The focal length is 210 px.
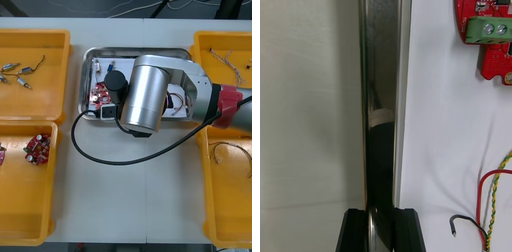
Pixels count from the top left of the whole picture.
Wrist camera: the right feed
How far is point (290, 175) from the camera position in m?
0.127

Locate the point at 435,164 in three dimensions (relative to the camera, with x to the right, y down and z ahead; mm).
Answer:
(34, 26, 145)

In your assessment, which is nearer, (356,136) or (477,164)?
(356,136)

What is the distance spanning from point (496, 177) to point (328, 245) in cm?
13.6

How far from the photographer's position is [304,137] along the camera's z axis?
0.118 metres

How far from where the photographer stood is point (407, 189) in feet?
0.492

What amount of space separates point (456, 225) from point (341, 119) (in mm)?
132

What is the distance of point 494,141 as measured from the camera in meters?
0.145

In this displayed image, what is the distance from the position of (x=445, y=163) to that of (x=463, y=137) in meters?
0.022

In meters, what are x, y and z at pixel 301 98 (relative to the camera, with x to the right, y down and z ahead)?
(-0.045, -0.015, 0.108)

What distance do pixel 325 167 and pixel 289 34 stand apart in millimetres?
78

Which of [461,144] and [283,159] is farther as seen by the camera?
[461,144]

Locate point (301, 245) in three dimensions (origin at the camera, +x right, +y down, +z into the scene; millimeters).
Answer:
(-62, 88, 154)

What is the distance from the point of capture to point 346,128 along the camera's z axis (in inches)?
4.74

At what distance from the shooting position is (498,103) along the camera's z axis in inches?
5.22

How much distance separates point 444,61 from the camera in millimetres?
114

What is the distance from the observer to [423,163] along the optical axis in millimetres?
143

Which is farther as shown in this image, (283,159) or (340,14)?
(283,159)

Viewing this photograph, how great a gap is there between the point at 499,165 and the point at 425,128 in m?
0.071

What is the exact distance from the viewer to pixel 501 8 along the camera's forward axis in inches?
4.16

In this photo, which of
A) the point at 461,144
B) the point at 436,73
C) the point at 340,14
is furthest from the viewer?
the point at 461,144

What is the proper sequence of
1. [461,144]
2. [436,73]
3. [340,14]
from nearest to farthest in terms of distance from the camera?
[340,14] → [436,73] → [461,144]
